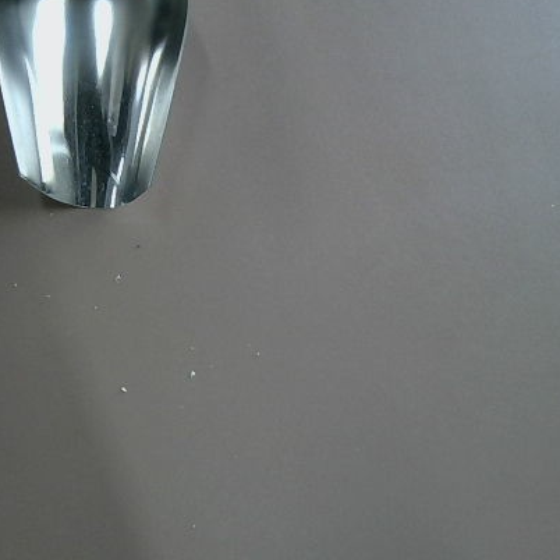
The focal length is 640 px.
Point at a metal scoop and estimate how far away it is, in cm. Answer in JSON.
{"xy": [88, 31], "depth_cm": 31.8}
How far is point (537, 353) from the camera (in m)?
0.36
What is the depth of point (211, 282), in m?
0.36
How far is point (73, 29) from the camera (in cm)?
31.7
